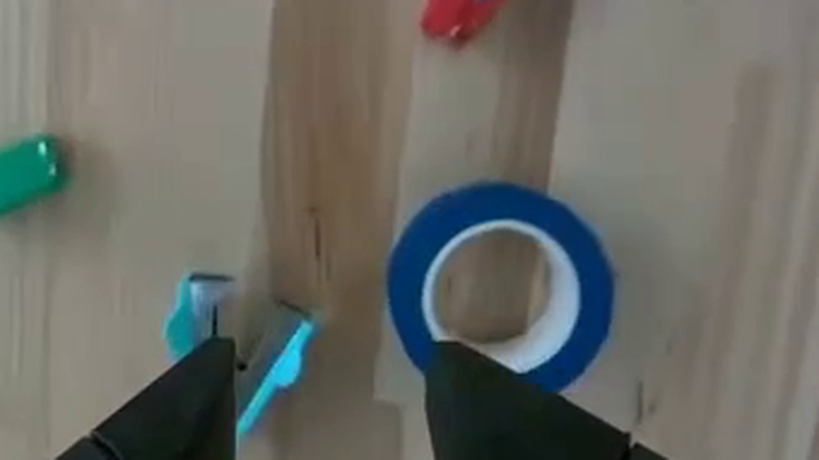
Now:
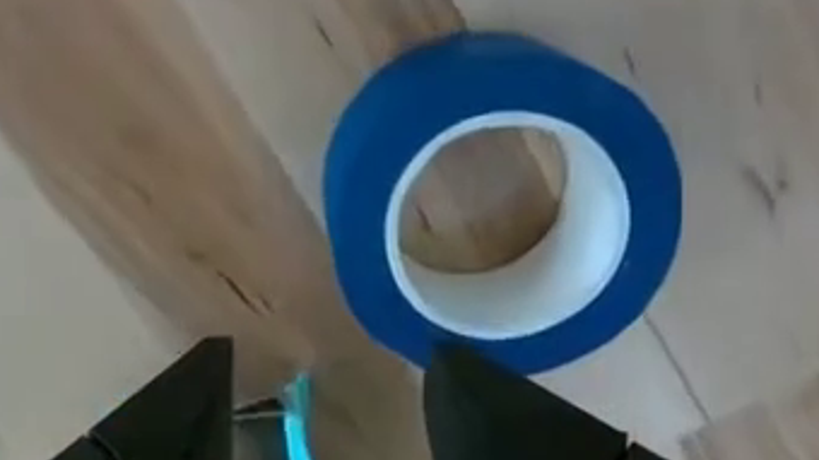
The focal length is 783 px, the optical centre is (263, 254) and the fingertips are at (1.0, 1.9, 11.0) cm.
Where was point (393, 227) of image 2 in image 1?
[435, 269]
